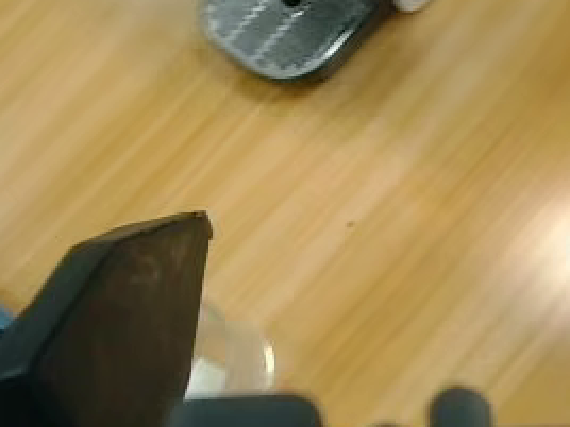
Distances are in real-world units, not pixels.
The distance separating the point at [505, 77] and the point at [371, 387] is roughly 20.4 cm.
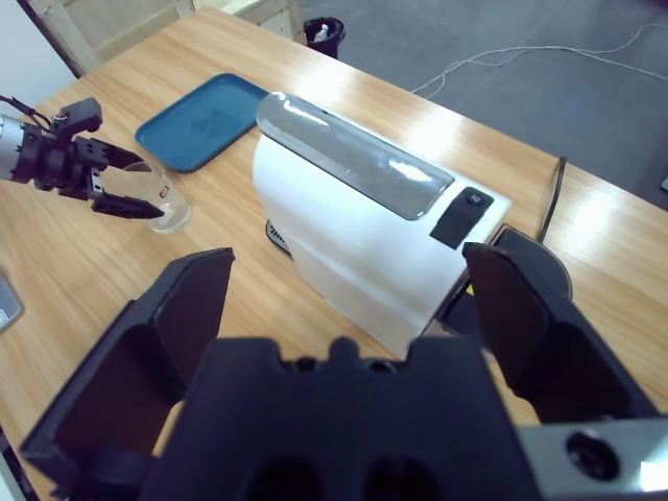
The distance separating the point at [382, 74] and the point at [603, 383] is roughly 210.4 cm.
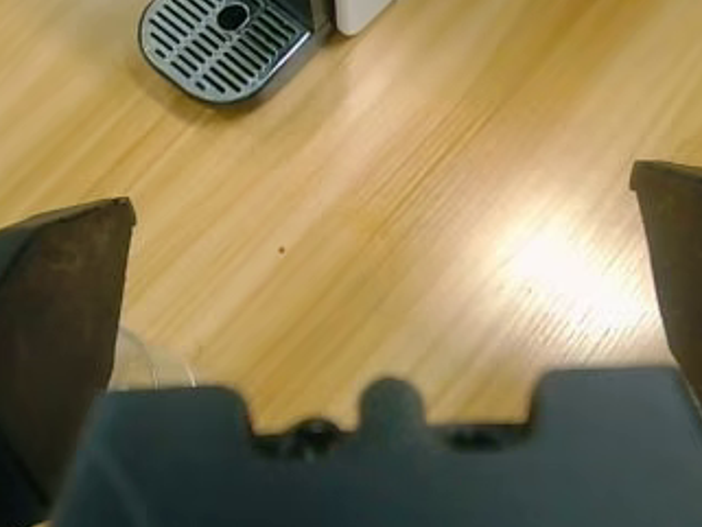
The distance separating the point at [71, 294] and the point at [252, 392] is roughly 26.5 cm.
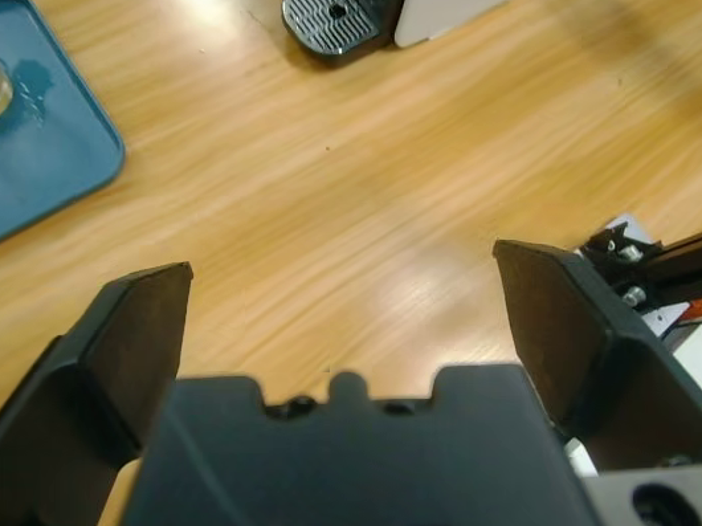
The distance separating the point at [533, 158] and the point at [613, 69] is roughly 17.0 cm.
